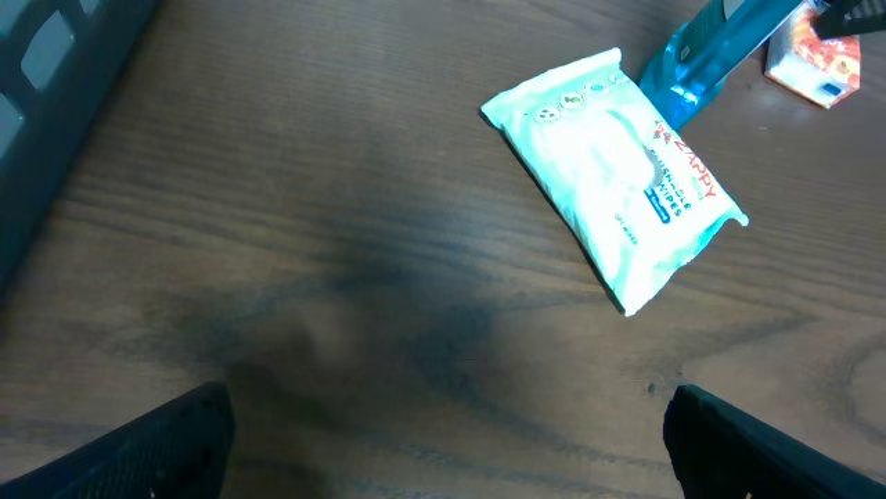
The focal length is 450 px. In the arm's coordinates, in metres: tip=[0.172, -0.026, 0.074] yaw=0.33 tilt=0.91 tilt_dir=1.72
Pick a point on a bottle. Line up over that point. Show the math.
Bottle: pixel (734, 25)
Spot straight below the gripper: (391, 430)
Offset right in the picture ~ 0.145 m
Offset up in the picture ~ 0.181 m
Picture right, in the arm's axes = (cos(yaw), sin(yaw)) = (cos(0.33), sin(0.33)) = (0.946, 0.324)
Picture up, in the arm's axes = (-sin(yaw), cos(yaw)) = (-0.324, 0.946)
Move = offset right * picture right + offset up * picture up = 0.145 * (0.946, 0.324) + 0.181 * (-0.324, 0.946) = (0.079, 0.218) m
New position = tip + move = (0.172, -0.026) + (0.079, 0.218) = (0.251, 0.192) m
Distance to move = sqrt(0.079**2 + 0.218**2) = 0.232 m
Lined up before moving (within 0.02 m)? 0.232 >= 0.02, so no
